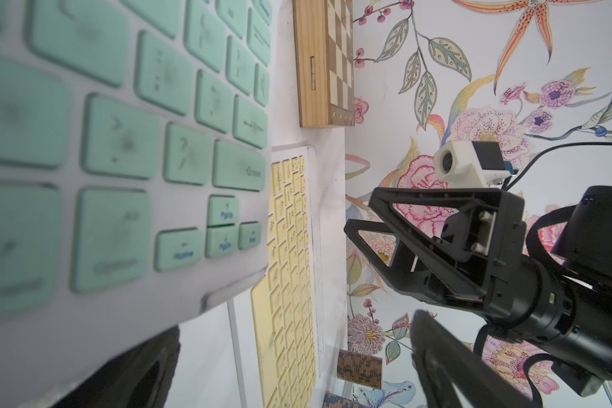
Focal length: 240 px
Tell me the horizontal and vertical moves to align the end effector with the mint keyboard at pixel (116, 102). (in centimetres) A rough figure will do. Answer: Left: 4 cm; up: 8 cm.
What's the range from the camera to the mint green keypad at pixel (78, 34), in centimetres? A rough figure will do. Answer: 4 cm.
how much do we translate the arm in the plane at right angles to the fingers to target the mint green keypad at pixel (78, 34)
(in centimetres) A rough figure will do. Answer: Left: 4 cm; up: 9 cm.
